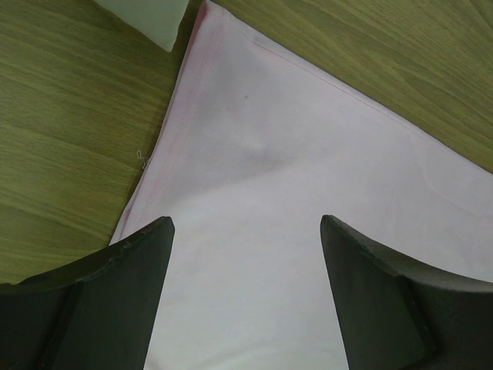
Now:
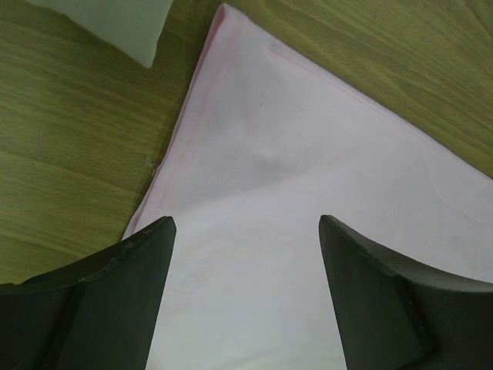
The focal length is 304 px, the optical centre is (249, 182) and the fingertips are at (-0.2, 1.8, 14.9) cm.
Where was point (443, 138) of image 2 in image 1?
[447, 131]
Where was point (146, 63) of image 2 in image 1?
[167, 48]
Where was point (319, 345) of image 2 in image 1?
[316, 337]
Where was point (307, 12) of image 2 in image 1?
[318, 5]
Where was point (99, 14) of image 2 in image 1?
out of view
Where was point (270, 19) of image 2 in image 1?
[283, 11]
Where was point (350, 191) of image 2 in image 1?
[342, 183]
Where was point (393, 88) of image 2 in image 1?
[399, 80]
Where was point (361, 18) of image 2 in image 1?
[369, 12]
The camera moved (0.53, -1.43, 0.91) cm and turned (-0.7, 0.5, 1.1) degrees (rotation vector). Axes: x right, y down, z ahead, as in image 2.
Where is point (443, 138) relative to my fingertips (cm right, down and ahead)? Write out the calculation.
Same point in image 1: (447, 131)
Lens distortion: small
With the camera's turn undone = (447, 131) rotated by (0.7, -0.5, -1.1) degrees = (443, 124)
Shift in y = 124 - 138 = -14 px
Pixels from centre = 124 - 182 = -58 px
Depth = (focal length × move down - pixels from centre × move ahead) / shift = (304 × (-1.43) - (-58) × 0.91) / (-14) = (-434.72 - (-52.78)) / (-14) = -381.94 / (-14) = 27.3 cm
Right of the camera ≈ 17.6 cm
Down from the camera ≈ -3.9 cm
Offset = (right, down, depth) - fingertips = (17.6, -3.9, 27.3) - (-0.2, 1.8, 14.9) = (17.8, -5.7, 12.4) cm
Is that point where the fingertips would close? no
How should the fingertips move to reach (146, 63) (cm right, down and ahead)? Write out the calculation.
Same point in image 1: (167, 48)
Lens distortion: small
With the camera's turn undone = (167, 48) rotated by (0.7, -0.5, -1.1) degrees = (161, 45)
Shift in y = 45 - 63 = -18 px
Pixels from centre = 45 - 182 = -137 px
Depth = (focal length × move down - pixels from centre × move ahead) / shift = (304 × (-1.43) - (-137) × 0.91) / (-18) = (-434.72 - (-124.67)) / (-18) = -310.05 / (-18) = 17.2 cm
Right of the camera = (x - centre x) × depth / focal length = (146 - 249) × 17.2 / 304 = -5.8 cm
Down from the camera = (y - centre y) × depth / focal length = (63 - 182) × 17.2 / 304 = -6.7 cm
Offset = (right, down, depth) - fingertips = (-5.8, -6.7, 17.2) - (-0.2, 1.8, 14.9) = (-5.6, -8.5, 2.3) cm
Is that point where the fingertips would close? no
